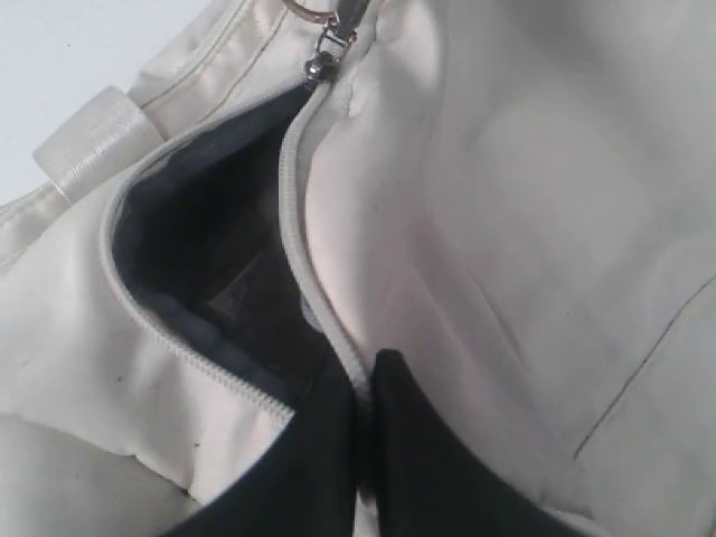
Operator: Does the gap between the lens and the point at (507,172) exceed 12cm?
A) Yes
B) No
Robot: A)
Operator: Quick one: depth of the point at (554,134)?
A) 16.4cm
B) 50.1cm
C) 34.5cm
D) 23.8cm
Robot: D)
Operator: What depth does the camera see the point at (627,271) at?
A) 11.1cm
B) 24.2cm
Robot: B)
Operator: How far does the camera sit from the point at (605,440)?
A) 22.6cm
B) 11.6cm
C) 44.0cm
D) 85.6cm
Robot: A)
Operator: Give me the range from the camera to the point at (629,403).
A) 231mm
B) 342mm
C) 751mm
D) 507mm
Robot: A)
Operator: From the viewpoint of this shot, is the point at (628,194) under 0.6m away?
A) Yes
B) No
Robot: A)
